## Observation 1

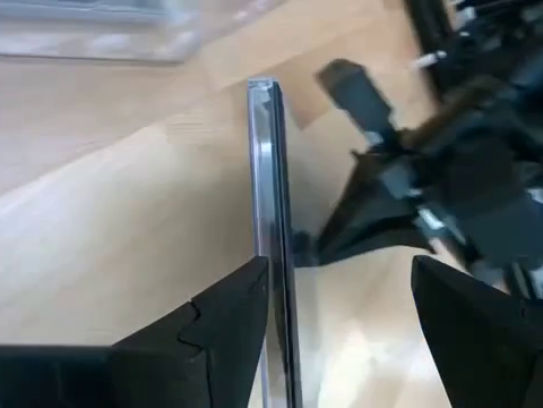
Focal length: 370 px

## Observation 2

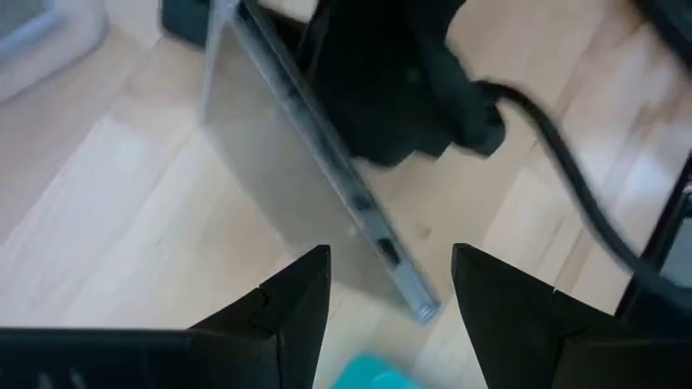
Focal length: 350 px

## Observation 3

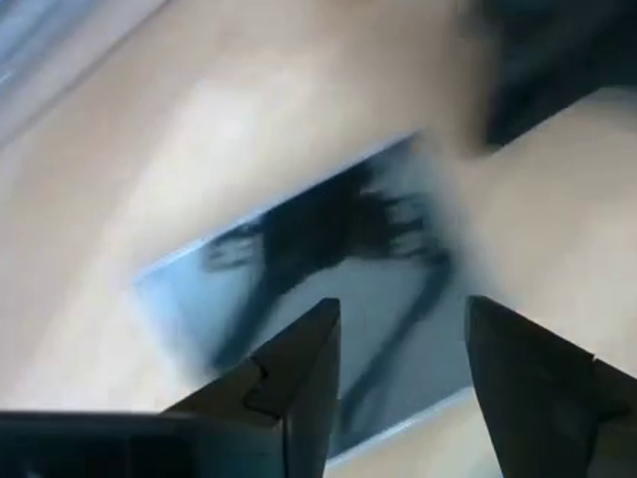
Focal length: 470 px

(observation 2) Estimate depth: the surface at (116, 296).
8.6 inches.
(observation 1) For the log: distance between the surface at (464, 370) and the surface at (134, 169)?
6.5 inches.
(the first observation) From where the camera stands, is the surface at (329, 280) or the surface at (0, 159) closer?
The surface at (0, 159).
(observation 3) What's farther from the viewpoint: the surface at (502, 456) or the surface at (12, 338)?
The surface at (12, 338).
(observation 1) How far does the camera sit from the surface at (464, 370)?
2.9 inches.
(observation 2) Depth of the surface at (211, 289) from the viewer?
9.4 inches.
